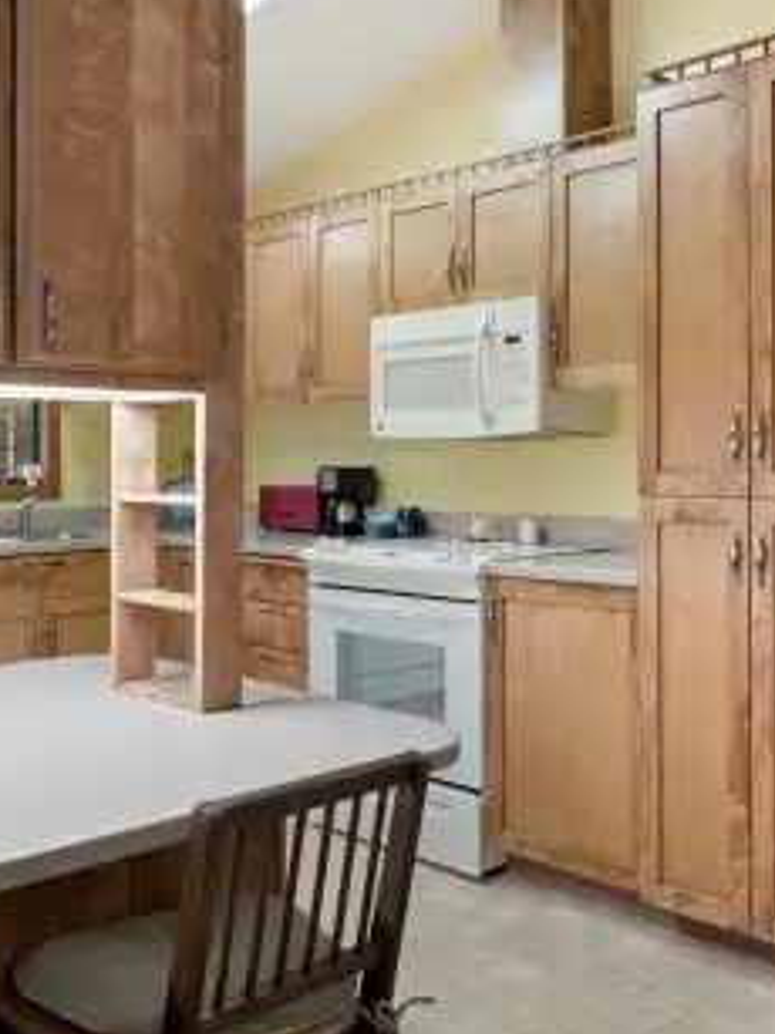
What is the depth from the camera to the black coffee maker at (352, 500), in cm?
491.8
